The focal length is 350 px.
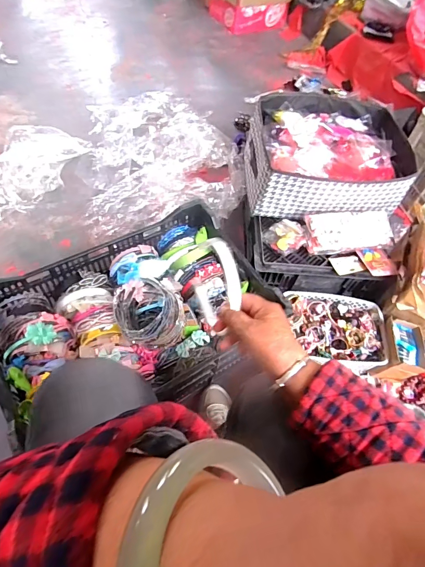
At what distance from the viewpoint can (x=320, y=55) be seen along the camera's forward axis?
203.8 cm

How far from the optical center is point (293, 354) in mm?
369

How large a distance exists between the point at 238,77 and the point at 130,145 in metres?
0.99

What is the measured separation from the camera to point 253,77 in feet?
6.23

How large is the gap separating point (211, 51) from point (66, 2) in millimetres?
853

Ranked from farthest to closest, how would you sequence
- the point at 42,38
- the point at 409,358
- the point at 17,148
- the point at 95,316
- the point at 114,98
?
1. the point at 42,38
2. the point at 114,98
3. the point at 17,148
4. the point at 409,358
5. the point at 95,316

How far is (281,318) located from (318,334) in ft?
1.81

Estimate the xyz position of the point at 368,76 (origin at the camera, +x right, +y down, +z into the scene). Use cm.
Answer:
(79.7, -104.7, 180.1)

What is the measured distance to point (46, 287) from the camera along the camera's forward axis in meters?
0.86

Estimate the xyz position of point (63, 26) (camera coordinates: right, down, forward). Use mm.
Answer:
(-782, -1345, 1945)

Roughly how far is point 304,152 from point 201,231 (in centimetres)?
33.7

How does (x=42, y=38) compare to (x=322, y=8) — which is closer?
(x=42, y=38)

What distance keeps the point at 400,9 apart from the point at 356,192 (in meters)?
1.56

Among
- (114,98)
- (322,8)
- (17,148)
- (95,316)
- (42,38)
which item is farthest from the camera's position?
(322,8)

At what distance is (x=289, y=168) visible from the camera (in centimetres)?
89.7

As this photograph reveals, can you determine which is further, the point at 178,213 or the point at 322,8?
the point at 322,8

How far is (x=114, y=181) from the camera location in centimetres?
120.4

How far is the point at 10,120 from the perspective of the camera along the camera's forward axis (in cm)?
142.6

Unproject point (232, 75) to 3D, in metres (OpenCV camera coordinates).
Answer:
(0.110, -1.111, 1.933)

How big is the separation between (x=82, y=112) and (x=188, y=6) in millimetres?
1298

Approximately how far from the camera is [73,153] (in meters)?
1.21

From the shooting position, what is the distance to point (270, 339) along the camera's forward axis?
0.38m

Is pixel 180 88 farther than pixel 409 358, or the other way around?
pixel 180 88
